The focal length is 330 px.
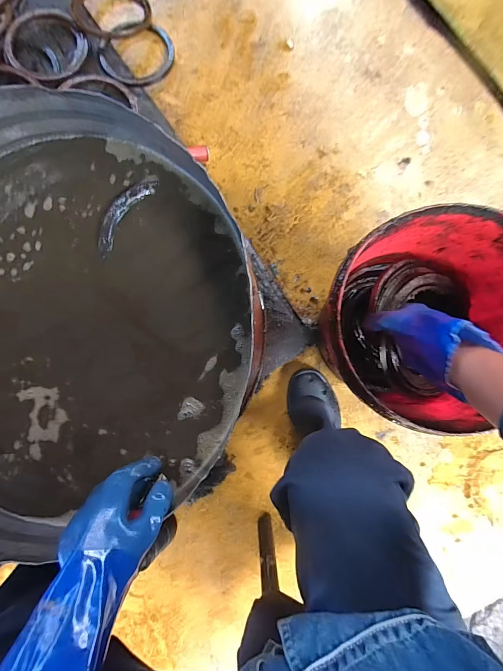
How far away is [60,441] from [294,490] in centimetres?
34.5

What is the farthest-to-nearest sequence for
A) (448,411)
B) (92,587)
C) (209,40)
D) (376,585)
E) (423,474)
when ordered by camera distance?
(209,40) → (423,474) → (448,411) → (92,587) → (376,585)

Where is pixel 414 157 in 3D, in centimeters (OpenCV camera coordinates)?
(37.9, -41.5, 77.1)

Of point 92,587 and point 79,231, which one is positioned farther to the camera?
point 79,231

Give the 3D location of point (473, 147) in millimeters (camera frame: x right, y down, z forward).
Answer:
(509, -431, 759)

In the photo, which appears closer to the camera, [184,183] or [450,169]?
[184,183]

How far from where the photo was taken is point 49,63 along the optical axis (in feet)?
2.869

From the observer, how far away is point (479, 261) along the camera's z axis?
0.534 m

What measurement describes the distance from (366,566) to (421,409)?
342 millimetres

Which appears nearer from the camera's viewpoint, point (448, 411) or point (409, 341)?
point (409, 341)

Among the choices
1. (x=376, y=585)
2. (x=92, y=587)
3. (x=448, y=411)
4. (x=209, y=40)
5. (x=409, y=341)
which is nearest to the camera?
(x=376, y=585)

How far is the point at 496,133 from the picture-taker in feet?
2.470

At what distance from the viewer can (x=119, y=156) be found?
49.2 cm

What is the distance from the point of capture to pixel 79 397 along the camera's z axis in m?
0.459

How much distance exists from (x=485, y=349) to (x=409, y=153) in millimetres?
608

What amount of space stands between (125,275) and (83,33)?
822mm

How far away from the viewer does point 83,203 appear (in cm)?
48.7

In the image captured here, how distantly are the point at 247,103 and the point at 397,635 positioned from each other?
991mm

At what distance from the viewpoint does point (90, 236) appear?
47.8 centimetres

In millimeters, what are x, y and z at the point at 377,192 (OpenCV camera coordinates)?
(293, -334, 773)

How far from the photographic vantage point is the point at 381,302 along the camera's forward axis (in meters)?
0.546

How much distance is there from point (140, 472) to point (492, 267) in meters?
0.598

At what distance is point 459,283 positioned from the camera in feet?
2.050
